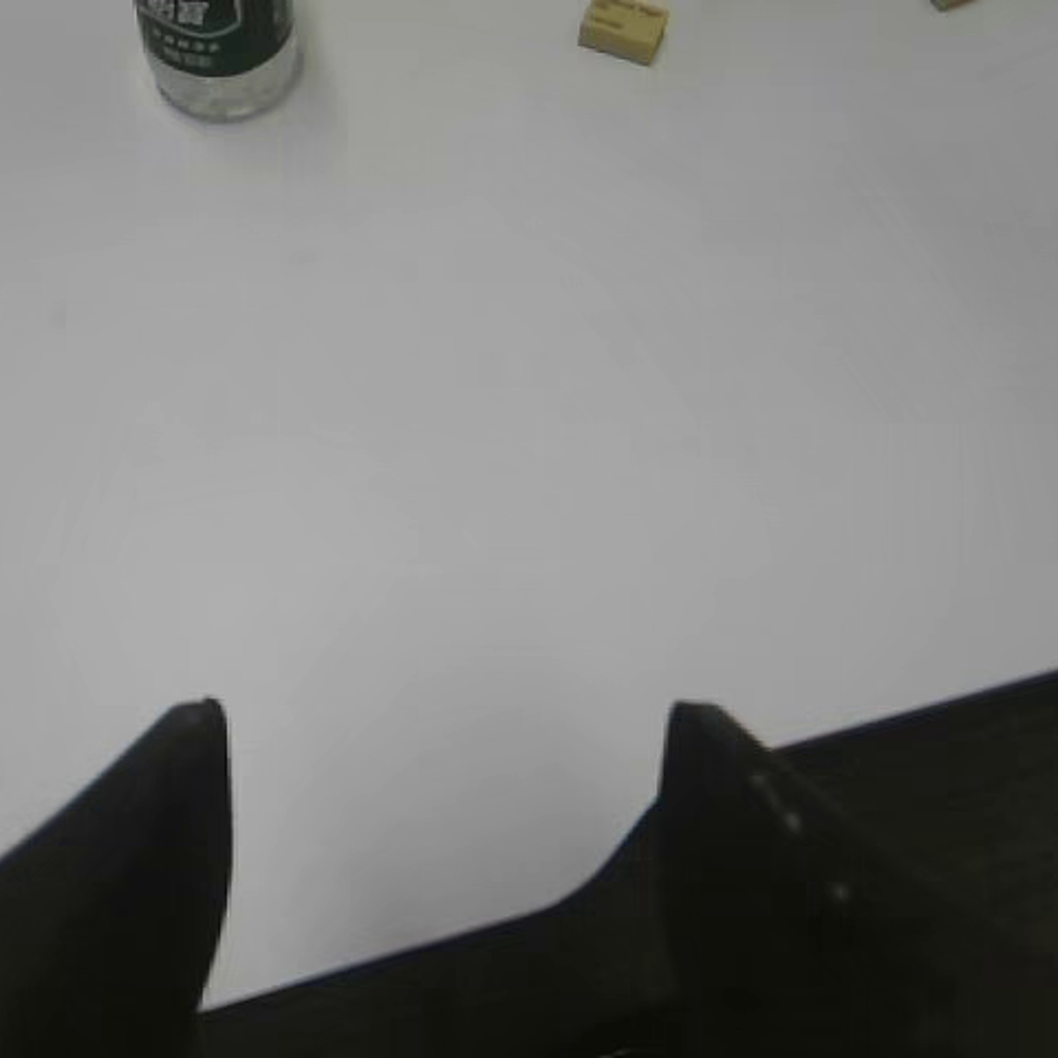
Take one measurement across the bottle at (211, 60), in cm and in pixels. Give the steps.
Real span ≈ 5.6 cm
Edges: (148, 60), (298, 60)
Span in pixels = 298 - 148 = 150 px
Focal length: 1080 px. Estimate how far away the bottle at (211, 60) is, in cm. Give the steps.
Depth = focal length · real span / span in pixels = 1080 · 5.6 / 150 = 40.3 cm
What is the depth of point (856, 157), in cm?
42.5
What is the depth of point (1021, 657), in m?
0.338
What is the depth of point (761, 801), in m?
0.093
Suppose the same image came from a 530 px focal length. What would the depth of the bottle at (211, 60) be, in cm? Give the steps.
Depth = focal length · real span / span in pixels = 530 · 5.6 / 150 = 19.8 cm
